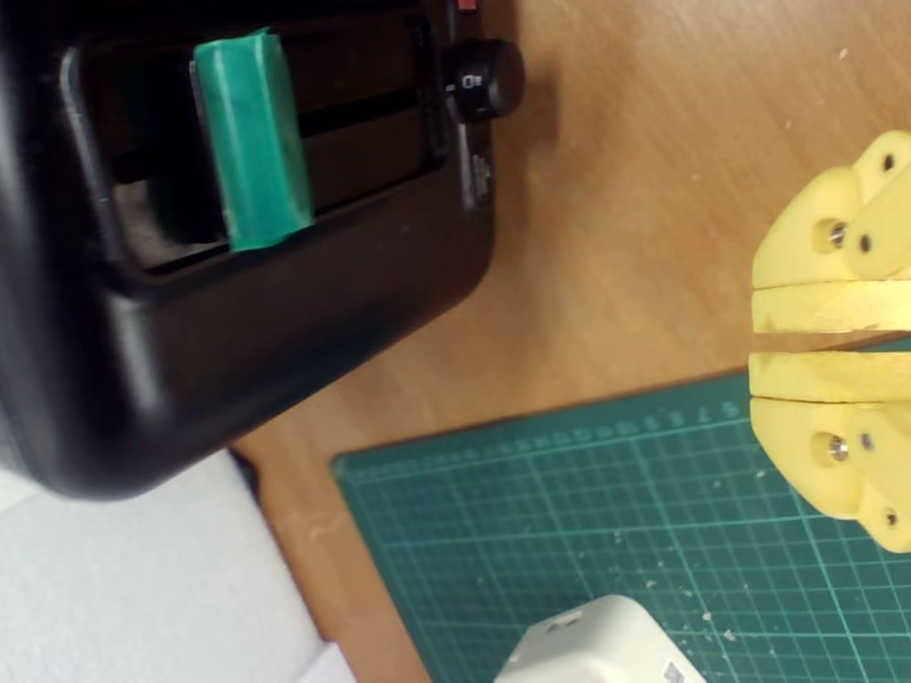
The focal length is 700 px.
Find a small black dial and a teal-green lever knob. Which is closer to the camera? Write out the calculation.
Small black dial: at (481, 81), depth ≈ 32.4 cm
Teal-green lever knob: at (249, 141), depth ≈ 21.1 cm
Comparison: 21.1 < 32.4
Closer to the camera: teal-green lever knob
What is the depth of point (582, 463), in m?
0.45
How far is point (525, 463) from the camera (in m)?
0.48
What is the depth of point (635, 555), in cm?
44.9
